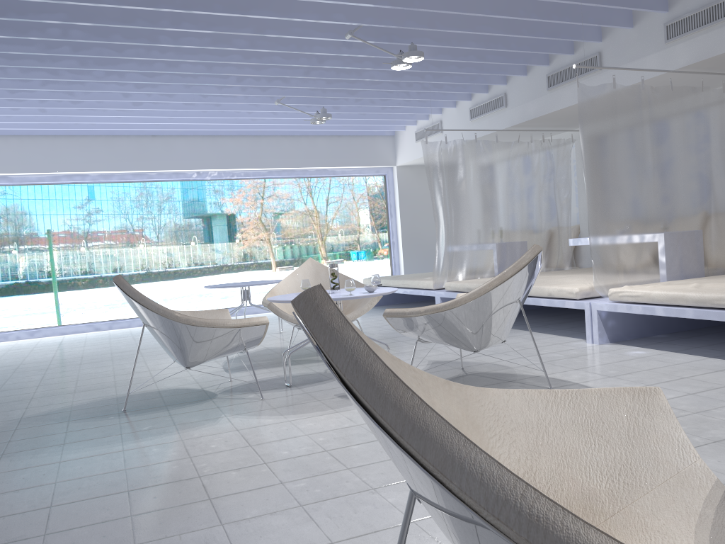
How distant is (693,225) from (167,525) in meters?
4.46

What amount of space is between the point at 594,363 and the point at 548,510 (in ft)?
11.5

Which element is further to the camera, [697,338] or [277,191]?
[277,191]

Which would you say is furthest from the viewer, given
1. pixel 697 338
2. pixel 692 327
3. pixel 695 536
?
pixel 692 327

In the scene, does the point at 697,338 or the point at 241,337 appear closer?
the point at 241,337

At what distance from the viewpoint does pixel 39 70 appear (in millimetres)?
5377

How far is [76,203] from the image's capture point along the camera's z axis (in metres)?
9.38

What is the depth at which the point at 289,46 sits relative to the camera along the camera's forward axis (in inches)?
203

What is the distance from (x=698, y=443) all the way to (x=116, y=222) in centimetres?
893

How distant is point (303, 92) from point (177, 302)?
467cm

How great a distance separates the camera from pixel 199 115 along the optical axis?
7262 millimetres

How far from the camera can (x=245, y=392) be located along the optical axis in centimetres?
373

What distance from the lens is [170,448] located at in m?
2.72

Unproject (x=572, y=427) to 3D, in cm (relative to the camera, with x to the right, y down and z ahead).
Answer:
(42, 31, 125)

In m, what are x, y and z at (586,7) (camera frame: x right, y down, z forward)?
(1.78, -2.11, 5.00)

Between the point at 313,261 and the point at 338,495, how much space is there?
3.32 metres

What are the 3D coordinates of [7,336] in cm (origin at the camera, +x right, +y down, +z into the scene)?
(-429, 78, 759)

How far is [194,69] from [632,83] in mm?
3756

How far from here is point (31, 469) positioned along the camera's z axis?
8.45 feet

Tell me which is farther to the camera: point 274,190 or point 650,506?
point 274,190

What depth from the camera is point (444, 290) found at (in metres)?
6.54

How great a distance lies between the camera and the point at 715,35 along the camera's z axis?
4524 mm

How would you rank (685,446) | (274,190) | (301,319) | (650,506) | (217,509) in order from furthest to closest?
(274,190), (217,509), (685,446), (650,506), (301,319)
